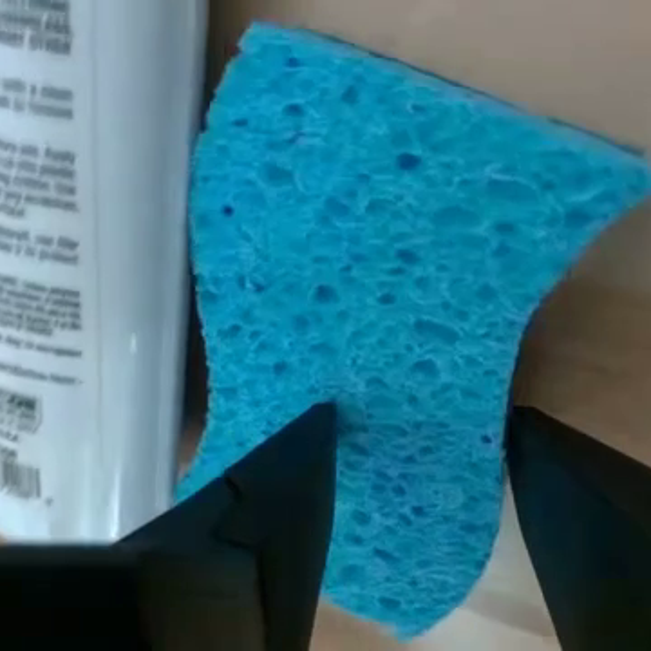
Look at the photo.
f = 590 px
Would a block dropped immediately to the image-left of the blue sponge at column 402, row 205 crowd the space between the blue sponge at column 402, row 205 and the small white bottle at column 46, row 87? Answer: yes
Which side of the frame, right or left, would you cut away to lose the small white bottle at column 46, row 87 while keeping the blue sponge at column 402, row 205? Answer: left
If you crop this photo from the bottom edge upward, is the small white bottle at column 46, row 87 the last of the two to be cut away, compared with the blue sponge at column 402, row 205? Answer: yes
